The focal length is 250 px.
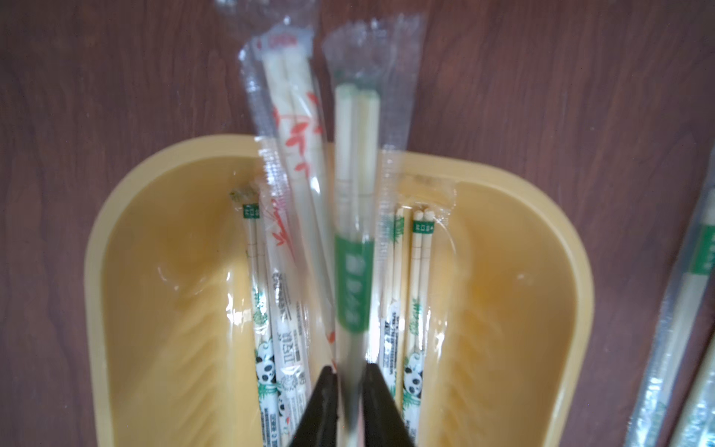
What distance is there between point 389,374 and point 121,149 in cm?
18.7

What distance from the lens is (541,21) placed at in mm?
122

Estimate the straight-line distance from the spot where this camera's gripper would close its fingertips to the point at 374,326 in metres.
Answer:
0.045

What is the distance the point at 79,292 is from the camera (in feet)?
0.475

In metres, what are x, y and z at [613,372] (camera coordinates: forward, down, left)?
(0.159, 0.087, -0.166)

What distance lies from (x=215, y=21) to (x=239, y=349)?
167 mm

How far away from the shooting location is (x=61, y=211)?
5.35 inches

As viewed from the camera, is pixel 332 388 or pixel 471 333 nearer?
pixel 332 388

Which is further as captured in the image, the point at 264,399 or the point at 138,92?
the point at 264,399

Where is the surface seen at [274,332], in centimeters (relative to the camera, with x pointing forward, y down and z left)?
(14.6, 5.7, 4.6)

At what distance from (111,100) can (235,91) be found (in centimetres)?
6.3

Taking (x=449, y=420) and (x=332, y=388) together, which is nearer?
(x=332, y=388)

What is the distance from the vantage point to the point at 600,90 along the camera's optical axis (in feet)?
0.420

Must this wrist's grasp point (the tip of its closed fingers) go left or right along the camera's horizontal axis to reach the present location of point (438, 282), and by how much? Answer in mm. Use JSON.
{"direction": "right", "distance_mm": 49}

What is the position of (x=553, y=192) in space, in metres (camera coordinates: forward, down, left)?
(0.137, -0.017, -0.110)

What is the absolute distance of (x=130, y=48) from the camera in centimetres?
12.2

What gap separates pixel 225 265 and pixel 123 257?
0.182 feet

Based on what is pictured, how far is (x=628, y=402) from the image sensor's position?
0.162 meters

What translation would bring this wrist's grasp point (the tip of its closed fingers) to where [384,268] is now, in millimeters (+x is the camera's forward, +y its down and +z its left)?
(40, -29, -17)

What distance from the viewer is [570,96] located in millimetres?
128

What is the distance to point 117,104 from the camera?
0.416ft

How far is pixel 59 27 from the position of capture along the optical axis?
120 millimetres

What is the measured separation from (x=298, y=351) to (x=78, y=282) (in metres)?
0.132

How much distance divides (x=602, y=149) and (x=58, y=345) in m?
0.329

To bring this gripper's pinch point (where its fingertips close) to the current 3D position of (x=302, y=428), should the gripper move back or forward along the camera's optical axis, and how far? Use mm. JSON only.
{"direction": "back", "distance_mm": 33}
